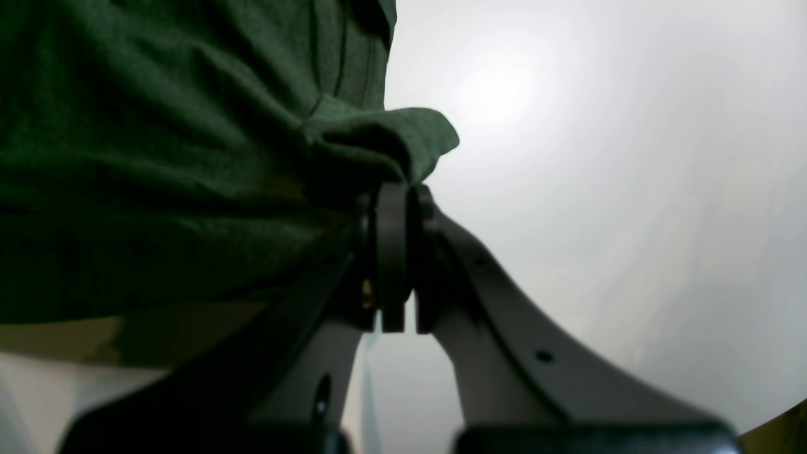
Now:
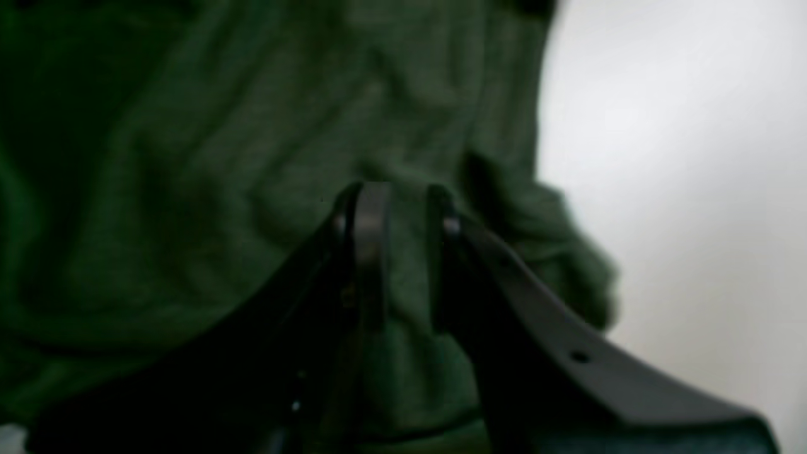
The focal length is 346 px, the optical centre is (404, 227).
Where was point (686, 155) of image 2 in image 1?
[478, 155]
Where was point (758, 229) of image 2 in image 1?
[514, 207]
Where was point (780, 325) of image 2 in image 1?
[521, 267]
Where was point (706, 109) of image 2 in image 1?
[493, 123]
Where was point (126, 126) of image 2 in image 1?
out of view
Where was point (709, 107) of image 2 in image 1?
[495, 122]
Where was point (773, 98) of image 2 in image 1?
[533, 120]
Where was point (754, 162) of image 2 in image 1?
[518, 163]
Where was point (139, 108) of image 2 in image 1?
out of view
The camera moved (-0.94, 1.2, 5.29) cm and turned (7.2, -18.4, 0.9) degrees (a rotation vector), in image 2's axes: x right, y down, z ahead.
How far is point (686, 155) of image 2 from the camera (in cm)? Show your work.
Same point in image 1: (478, 155)
Lens distortion: small
Without the rotation = (478, 155) rotated by (-7.2, 18.4, -0.9) degrees = (604, 191)
Disparity in x = 604 - 686 = -82 px
Pixels from centre = 604 - 404 = 200 px
Depth = (focal length * move right - pixels from centre * move ahead) / disparity = (346 * (-0.94) - 200 * 5.29) / (-82) = (-325.24 - 1058) / (-82) = -1383.24 / (-82) = 16.9 cm
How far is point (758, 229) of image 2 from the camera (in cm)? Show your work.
Same point in image 1: (514, 207)
Lens distortion: small
Without the rotation = (514, 207) rotated by (-7.2, 18.4, -0.9) degrees = (656, 248)
Disparity in x = 656 - 758 = -102 px
Pixels from centre = 656 - 404 = 252 px
Depth = (focal length * move right - pixels from centre * move ahead) / disparity = (346 * (-0.94) - 252 * 5.29) / (-102) = (-325.24 - 1333.08) / (-102) = -1658.32 / (-102) = 16.3 cm
